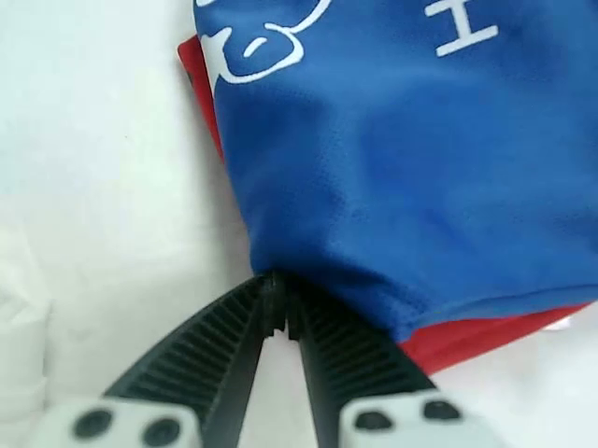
If you stretched a string from pixel (293, 202) straight to pixel (24, 141), how long would it be? Tell me briefly. Just about 11.7 centimetres.
Is pixel (66, 368) nearer to the point the photo was taken from than pixel (293, 202)? (Y/N) N.
please estimate depth for pixel (348, 127)
Tell me briefly. About 11.8 centimetres.
Give me the depth of pixel (522, 104). Tell me briefly. Depth: 12.7 centimetres.
Estimate depth: pixel (428, 34). Tell me briefly. 13.2 centimetres, roughly.
